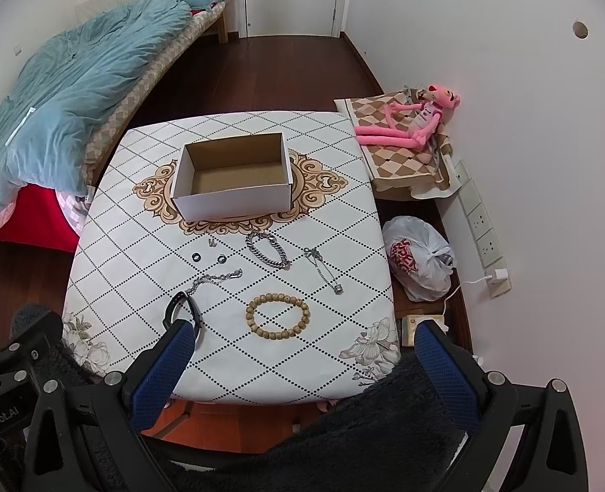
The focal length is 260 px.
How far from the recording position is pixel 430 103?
0.735m

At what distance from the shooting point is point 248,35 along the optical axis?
1823 mm

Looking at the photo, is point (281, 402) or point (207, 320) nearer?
point (281, 402)

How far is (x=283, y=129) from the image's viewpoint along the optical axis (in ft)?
1.713

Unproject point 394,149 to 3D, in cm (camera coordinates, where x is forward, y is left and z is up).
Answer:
(83.1, -32.1, 33.6)

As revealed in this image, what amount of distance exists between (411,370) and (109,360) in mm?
432

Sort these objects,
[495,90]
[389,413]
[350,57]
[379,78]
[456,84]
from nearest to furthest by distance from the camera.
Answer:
1. [389,413]
2. [495,90]
3. [456,84]
4. [379,78]
5. [350,57]

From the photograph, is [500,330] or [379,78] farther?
[379,78]

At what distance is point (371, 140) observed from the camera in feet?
2.734

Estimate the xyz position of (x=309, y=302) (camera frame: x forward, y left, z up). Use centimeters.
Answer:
(36.1, -0.9, -7.9)

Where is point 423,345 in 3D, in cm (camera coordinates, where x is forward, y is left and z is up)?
(9.6, -5.1, -4.2)

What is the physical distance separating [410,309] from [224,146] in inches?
28.69

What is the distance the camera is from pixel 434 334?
0.297 feet

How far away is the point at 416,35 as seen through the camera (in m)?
0.782

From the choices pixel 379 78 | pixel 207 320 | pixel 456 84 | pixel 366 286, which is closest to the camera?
pixel 207 320

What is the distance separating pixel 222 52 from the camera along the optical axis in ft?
5.378

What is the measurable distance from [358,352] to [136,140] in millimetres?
649

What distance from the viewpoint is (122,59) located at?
55.3cm

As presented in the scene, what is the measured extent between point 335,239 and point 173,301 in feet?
0.864

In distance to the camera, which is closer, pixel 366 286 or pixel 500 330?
pixel 366 286

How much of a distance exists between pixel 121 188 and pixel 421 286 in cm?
82.0

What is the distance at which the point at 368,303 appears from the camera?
1.189 feet

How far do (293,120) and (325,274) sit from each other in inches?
14.20
